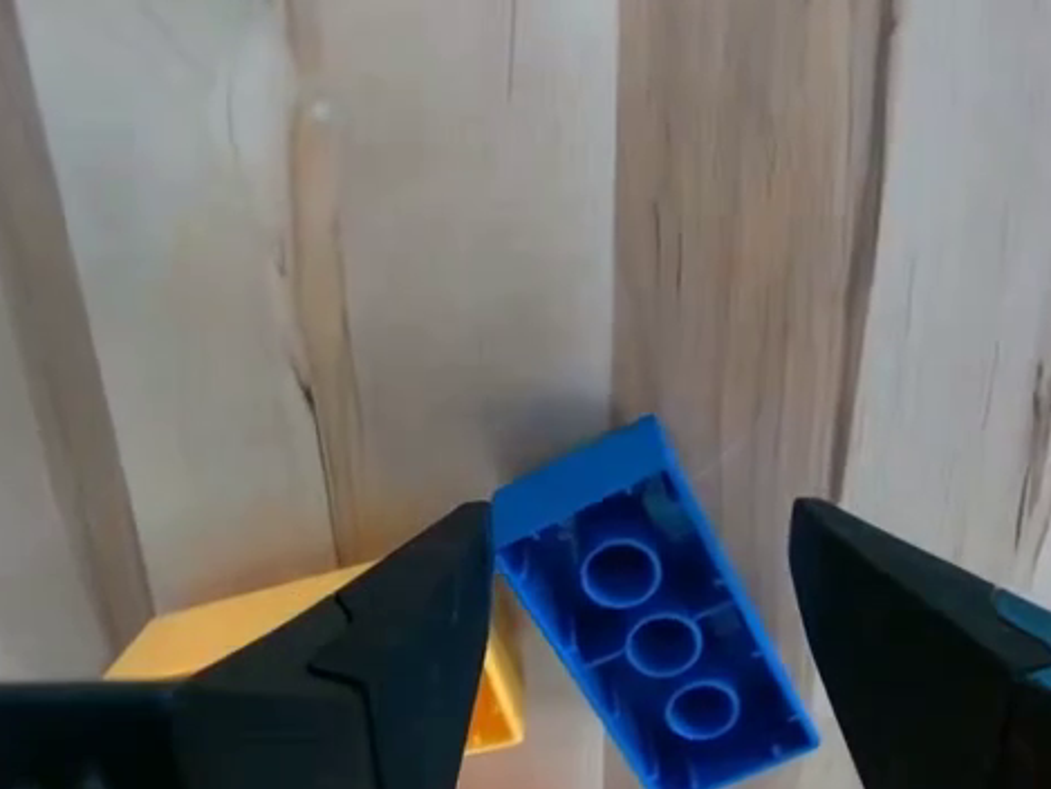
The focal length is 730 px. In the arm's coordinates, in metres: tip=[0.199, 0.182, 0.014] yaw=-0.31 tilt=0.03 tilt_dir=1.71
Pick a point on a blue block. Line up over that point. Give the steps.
Blue block: at (659, 610)
Going straight down, the gripper lands at: (644, 499)
Error right in the image ≈ 0.003 m
Error up in the image ≈ -0.018 m
Image right, in the arm's axes = (cos(yaw), sin(yaw)) = (cos(-0.31), sin(-0.31)) = (0.952, -0.305)
Image up, in the arm's axes = (-sin(yaw), cos(yaw)) = (0.305, 0.952)
Move = error right × image right + error up × image up = 0.003 × (0.952, -0.305) + (-0.018) × (0.305, 0.952) = (-0.003, -0.018) m
New position = tip + move = (0.199, 0.182) + (-0.003, -0.018) = (0.196, 0.164) m
Length of the move = √((-0.003)² + (-0.018)²) = 0.018 m
Lined up before moving (within 0.02 m)? 0.018 < 0.02, so yes
